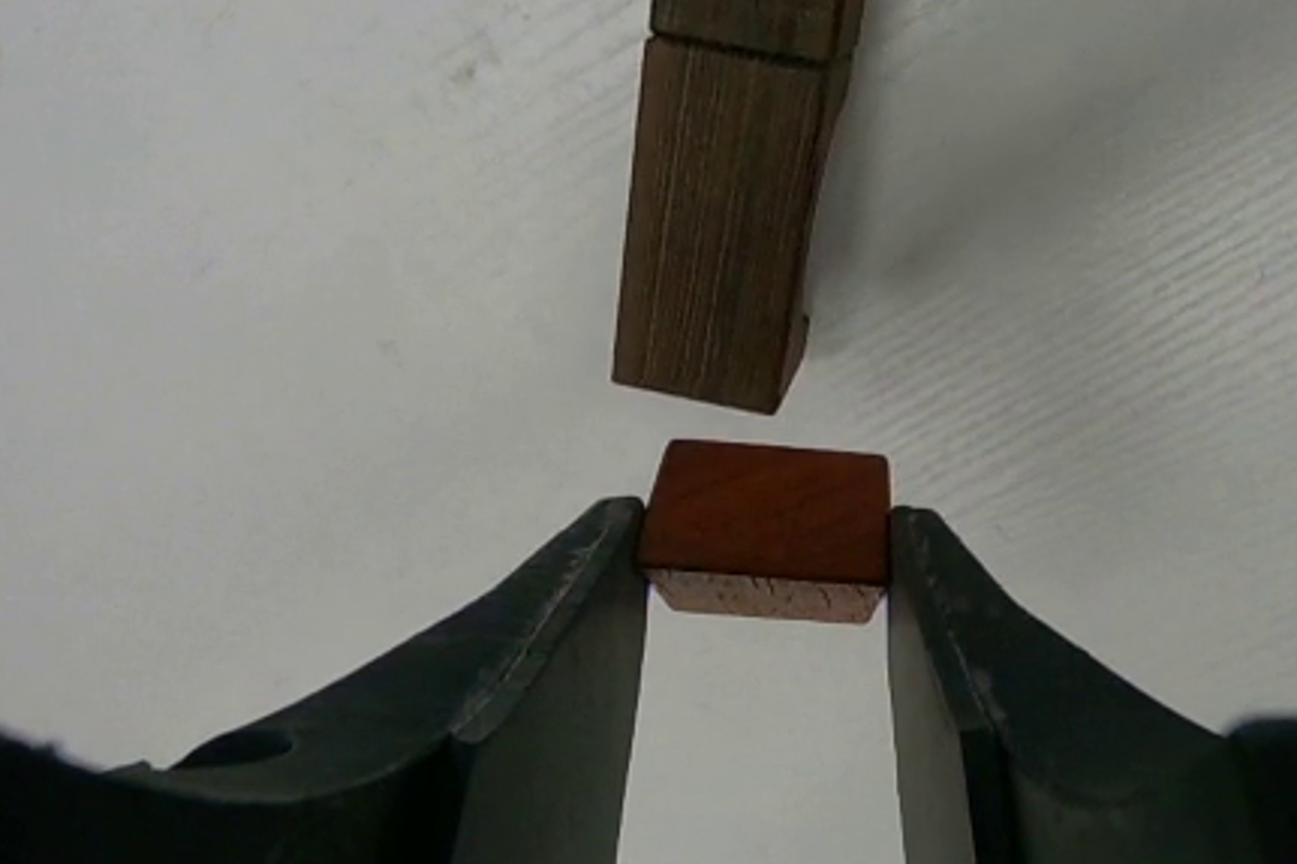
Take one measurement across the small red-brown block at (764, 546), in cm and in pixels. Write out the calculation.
True size ≈ 2.2 cm
Opposite edges: (759, 614), (772, 446)
Size in pixels = √((772 - 759)² + (614 - 446)²) = 169 px
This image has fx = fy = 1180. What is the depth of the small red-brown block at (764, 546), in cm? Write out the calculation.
Distance from the camera = focal length · true size / size in pixels = 1180 · 2.2 / 169 = 15.4 cm
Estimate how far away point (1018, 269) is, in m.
0.215
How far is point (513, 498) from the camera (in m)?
0.250
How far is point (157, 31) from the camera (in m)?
0.223
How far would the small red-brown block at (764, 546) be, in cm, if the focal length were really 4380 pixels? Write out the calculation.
Distance from the camera = focal length · true size / size in pixels = 4380 · 2.2 / 169 = 57.0 cm
